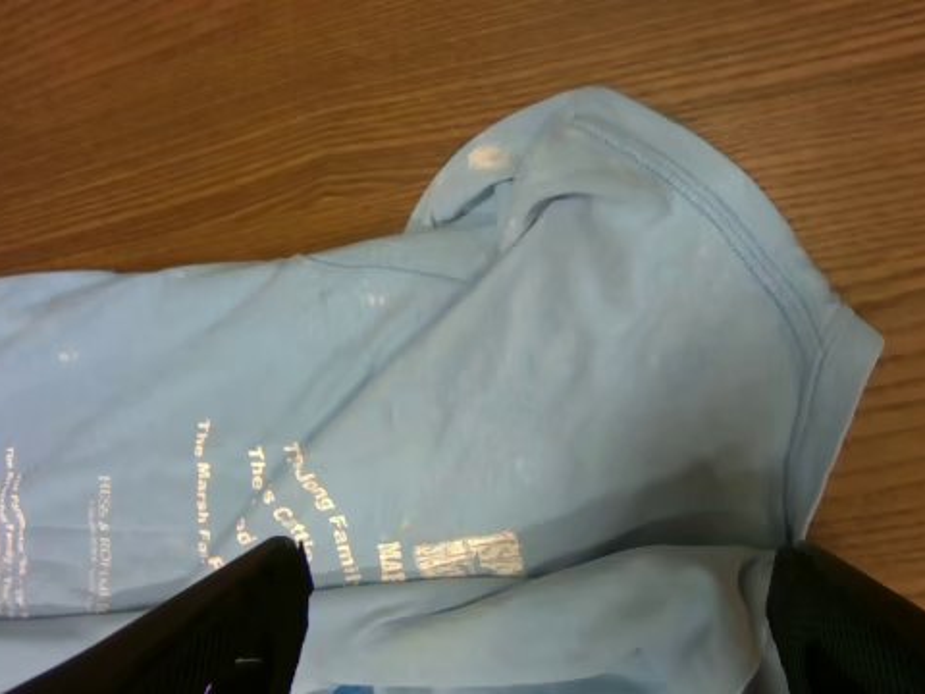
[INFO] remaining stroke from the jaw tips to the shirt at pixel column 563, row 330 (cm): 18.3
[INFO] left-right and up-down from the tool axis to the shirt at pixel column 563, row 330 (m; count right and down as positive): (+0.010, +0.038)
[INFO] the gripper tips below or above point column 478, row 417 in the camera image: below
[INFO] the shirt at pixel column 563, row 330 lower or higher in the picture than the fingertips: higher
